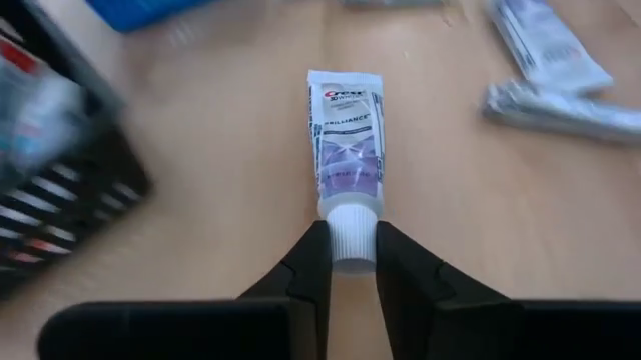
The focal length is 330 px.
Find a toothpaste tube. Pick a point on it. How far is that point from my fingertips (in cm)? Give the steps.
Where the fingertips would meet: pixel (353, 239), depth ≈ 11.0 cm
Toothpaste tube: pixel (347, 150), depth ≈ 11.6 cm
Ahead = object depth - fingertip depth = 11.6 - 11.0 = 0.6 cm
Right of the fingertips ≈ -0.2 cm
Down from the fingertips ≈ -3.1 cm
Total distance = √(ahead² + right² + down²) = √(0.6² + (-0.2)² + (-3.1)²) = 3.2 cm
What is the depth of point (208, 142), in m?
0.169
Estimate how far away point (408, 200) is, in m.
0.139
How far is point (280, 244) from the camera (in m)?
0.134
